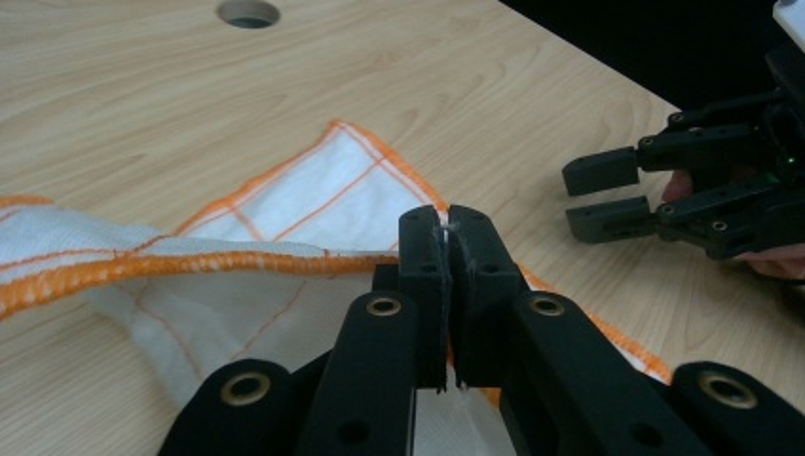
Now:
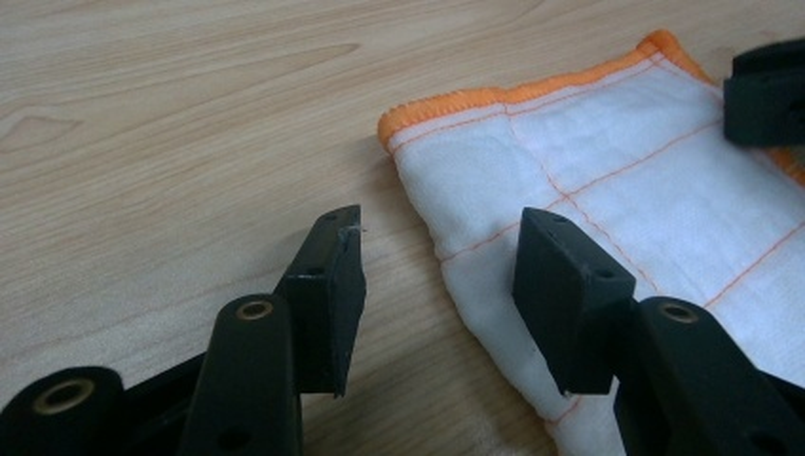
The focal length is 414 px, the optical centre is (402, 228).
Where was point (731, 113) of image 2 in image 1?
moved
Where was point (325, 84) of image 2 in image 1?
[118, 185]
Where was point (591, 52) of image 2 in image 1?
[314, 129]
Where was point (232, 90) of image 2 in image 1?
[48, 201]
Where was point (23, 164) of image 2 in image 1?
out of view
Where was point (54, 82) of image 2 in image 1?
out of view
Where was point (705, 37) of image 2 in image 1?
[398, 105]
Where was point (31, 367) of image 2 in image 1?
out of view
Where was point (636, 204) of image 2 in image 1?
[327, 222]
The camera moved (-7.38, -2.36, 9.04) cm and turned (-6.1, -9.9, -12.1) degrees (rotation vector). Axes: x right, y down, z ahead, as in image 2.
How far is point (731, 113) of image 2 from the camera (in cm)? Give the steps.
In image 1: it moved, so can't triangulate
Estimated depth ≈ 14.1 cm
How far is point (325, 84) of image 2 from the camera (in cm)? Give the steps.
In image 1: (118, 185)
Lens distortion: small
With the camera's turn undone = (118, 185) rotated by (6.1, 9.9, 12.1) degrees = (226, 98)
Parallax in x = 226 - 325 = -99 px
Pixels from centre = 226 - 402 = -176 px
Depth = (focal length * move right - pixels from centre * move ahead) / parallax = (414 * (-7.38) - (-176) * 9.04) / (-99) = (-3055.32 - (-1591.04)) / (-99) = -1464.28 / (-99) = 14.8 cm
